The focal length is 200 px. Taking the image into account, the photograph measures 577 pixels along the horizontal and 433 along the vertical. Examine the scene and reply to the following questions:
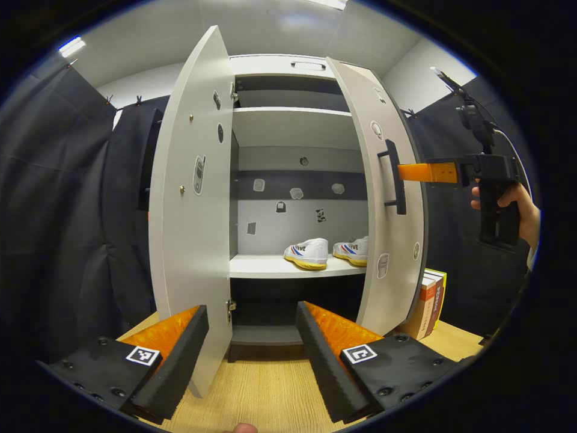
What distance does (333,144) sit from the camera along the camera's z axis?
666 millimetres

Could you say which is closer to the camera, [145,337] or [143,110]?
[145,337]

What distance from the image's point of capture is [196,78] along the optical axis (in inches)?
6.80

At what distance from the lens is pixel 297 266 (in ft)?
1.538

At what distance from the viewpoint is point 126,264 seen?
0.648m

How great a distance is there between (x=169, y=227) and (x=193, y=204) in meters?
0.065

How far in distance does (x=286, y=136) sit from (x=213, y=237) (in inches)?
19.22

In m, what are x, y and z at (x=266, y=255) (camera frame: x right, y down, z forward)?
(-0.073, 0.153, 0.652)

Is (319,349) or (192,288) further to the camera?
(192,288)

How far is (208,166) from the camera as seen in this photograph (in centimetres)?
25.7

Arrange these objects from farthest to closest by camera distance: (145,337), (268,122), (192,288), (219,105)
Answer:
1. (268,122)
2. (219,105)
3. (192,288)
4. (145,337)

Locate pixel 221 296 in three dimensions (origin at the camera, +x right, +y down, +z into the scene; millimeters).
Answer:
(-119, 172, 314)

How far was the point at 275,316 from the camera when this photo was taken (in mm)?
571

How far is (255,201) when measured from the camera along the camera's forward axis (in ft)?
2.215

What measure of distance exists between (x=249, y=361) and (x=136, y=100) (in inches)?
67.97

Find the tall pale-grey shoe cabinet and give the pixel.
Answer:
(296,129)

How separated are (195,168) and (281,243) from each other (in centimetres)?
53.1

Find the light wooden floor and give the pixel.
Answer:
(263,394)

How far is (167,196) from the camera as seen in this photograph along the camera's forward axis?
13.9cm
